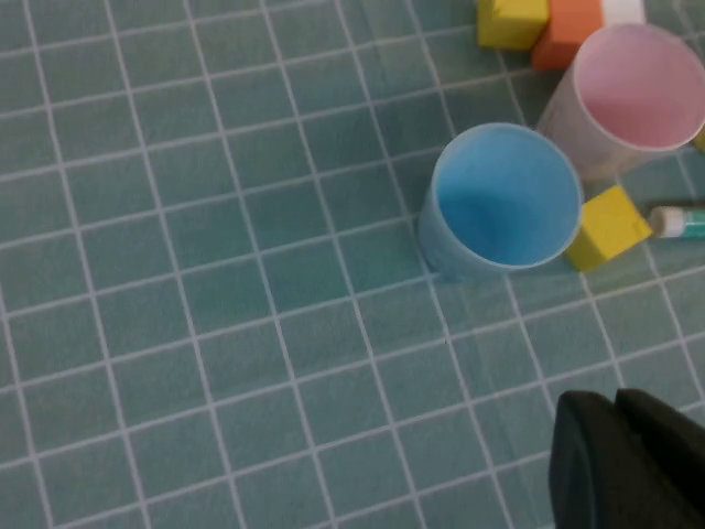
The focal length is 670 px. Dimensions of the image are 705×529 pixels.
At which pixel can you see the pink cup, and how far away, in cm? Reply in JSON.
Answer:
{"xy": [632, 95], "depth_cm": 39.5}

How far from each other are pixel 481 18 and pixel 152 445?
0.337m

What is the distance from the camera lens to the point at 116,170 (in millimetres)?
405

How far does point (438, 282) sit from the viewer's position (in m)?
0.408

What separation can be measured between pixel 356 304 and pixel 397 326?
0.091 ft

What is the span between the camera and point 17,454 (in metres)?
0.359

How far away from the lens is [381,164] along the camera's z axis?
0.425 meters

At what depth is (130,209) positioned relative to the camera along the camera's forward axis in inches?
15.71

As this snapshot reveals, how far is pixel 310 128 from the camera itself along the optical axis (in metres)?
0.427

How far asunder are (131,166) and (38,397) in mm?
142

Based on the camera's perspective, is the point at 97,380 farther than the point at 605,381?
No

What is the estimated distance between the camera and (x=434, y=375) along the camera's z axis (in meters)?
0.394

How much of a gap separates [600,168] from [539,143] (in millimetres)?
45

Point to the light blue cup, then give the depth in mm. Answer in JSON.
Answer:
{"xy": [503, 198], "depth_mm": 401}

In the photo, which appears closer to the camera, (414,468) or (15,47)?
(414,468)

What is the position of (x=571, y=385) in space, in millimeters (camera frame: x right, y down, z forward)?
(129, 67, 402)

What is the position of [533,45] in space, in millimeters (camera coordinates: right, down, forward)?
(119, -152, 449)

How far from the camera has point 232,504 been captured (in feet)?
1.198

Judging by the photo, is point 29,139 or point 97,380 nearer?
point 97,380
